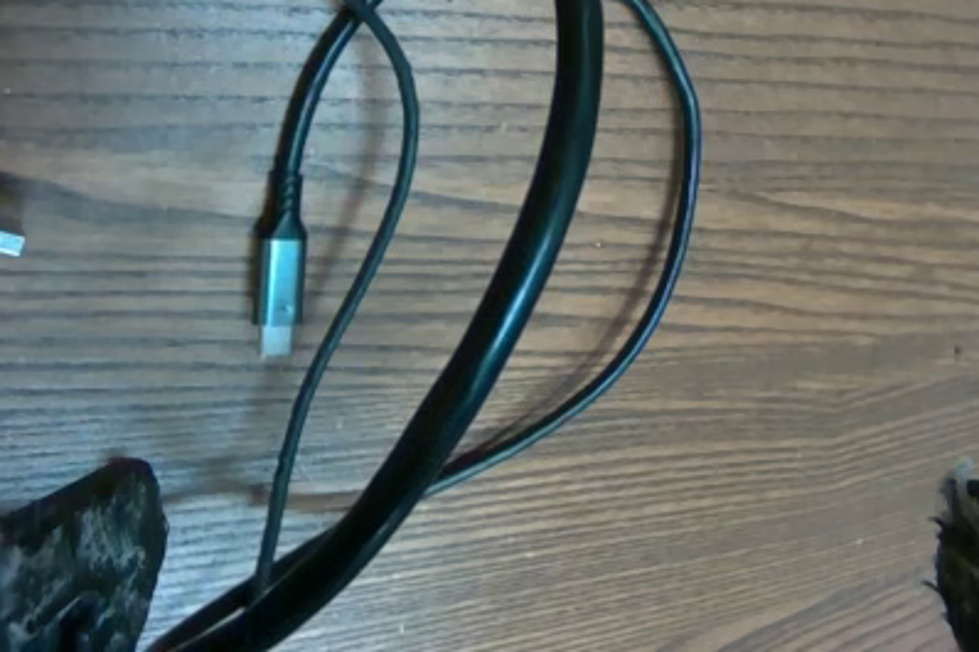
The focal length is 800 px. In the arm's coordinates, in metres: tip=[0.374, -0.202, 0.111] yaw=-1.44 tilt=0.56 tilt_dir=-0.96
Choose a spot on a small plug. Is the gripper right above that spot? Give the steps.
Small plug: at (279, 303)
Going straight down, the gripper lands at: (323, 279)
Gap right in the picture ≈ -0.012 m
Gap up in the picture ≈ -0.004 m
Picture right, in the arm's axes = (cos(yaw), sin(yaw)) = (cos(-1.44), sin(-1.44)) = (0.130, -0.991)
Picture up, in the arm's axes = (-sin(yaw), cos(yaw)) = (0.991, 0.130)
Move = gap right * picture right + gap up * picture up = -0.012 * (0.130, -0.991) + (-0.004) * (0.991, 0.130) = (-0.006, 0.011) m
Goal = tip + move = (0.374, -0.202) + (-0.006, 0.011) = (0.368, -0.191) m
Length of the move = sqrt((-0.006)^2 + 0.011^2) = 0.013 m
Lined up (within 0.02 m)? 0.013 < 0.02, so yes
